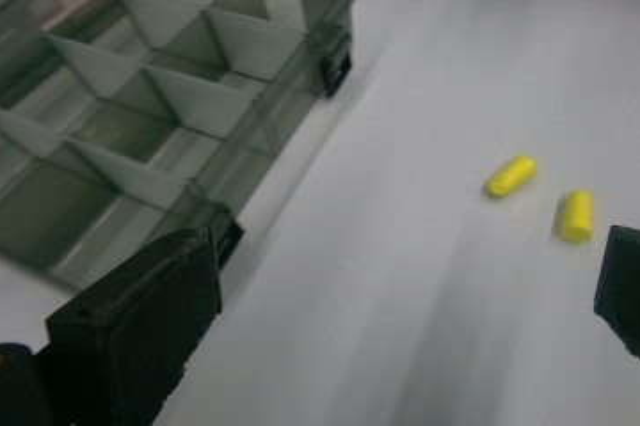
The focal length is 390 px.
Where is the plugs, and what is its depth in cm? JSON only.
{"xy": [511, 176], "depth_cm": 18.3}
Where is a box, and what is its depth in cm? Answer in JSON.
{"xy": [130, 134], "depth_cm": 18.6}
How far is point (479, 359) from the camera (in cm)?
15.5
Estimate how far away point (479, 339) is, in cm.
15.8
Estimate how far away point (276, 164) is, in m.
0.20
